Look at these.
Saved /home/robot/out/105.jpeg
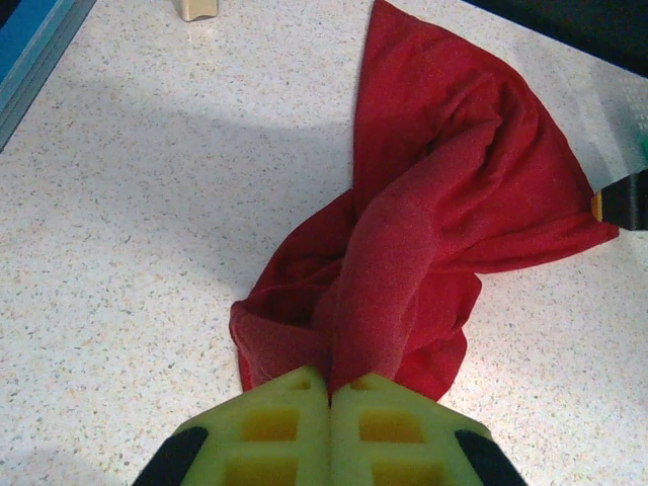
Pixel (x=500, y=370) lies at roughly 0.397 metres from the camera.
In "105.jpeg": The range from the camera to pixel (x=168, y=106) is 0.401 metres.
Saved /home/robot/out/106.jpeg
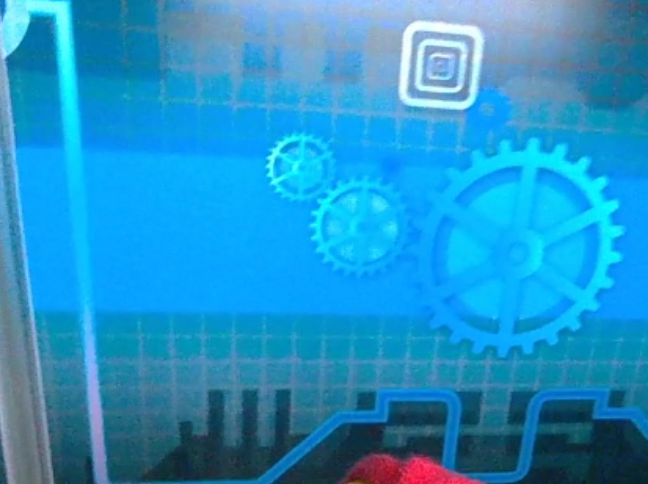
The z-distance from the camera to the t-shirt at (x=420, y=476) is 0.085 metres.
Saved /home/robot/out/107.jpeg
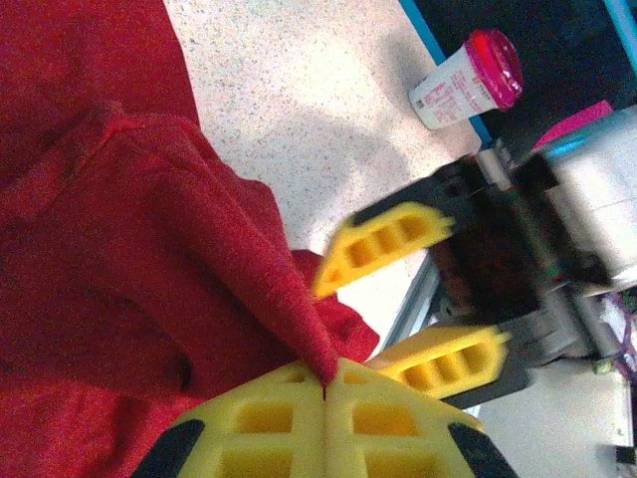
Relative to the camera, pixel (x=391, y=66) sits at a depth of 0.493 metres.
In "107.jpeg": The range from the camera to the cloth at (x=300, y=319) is 0.084 metres.
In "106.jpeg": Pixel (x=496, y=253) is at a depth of 0.763 metres.
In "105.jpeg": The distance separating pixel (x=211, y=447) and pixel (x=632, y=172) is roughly 0.654 metres.
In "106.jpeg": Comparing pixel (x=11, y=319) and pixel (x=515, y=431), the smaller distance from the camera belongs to pixel (x=11, y=319).
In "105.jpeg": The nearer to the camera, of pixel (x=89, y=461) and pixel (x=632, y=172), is pixel (x=89, y=461).
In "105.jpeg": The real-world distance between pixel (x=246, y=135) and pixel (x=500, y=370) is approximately 0.355 metres.
